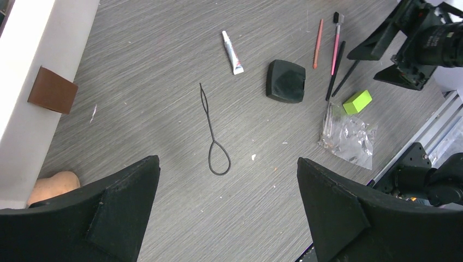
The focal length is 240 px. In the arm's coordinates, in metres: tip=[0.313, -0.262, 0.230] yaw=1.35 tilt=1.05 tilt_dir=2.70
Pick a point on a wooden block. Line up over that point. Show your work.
Wooden block: pixel (53, 92)
Going straight down, the gripper lands at: (179, 162)
Offset right in the image ≈ -0.100 m
Offset up in the image ≈ 0.039 m
Image right, in the arm's axes = (cos(yaw), sin(yaw)) = (cos(1.35), sin(1.35)) = (0.219, 0.976)
Image up, in the arm's axes = (-sin(yaw), cos(yaw)) = (-0.976, 0.219)
Move = offset right × image right + offset up × image up = -0.100 × (0.219, 0.976) + 0.039 × (-0.976, 0.219) = (-0.060, -0.089) m
Target = tip + move = (0.313, -0.262) + (-0.060, -0.089) = (0.253, -0.351) m
Distance to move = √((-0.060)² + (-0.089)²) = 0.107 m
Lined up already (within 0.02 m)? 0.107 ≥ 0.02, so no
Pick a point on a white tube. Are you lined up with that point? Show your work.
White tube: pixel (237, 66)
Going straight down, the gripper lands at: (179, 162)
Offset right in the image ≈ 0.087 m
Offset up in the image ≈ 0.155 m
Image right, in the arm's axes = (cos(yaw), sin(yaw)) = (cos(1.35), sin(1.35)) = (0.219, 0.976)
Image up, in the arm's axes = (-sin(yaw), cos(yaw)) = (-0.976, 0.219)
Move = offset right × image right + offset up × image up = 0.087 × (0.219, 0.976) + 0.155 × (-0.976, 0.219) = (-0.132, 0.119) m
Target = tip + move = (0.313, -0.262) + (-0.132, 0.119) = (0.181, -0.143) m
Distance to move = √((-0.132)² + 0.119²) = 0.178 m
Lined up (within 0.02 m)? 0.178 ≥ 0.02, so no
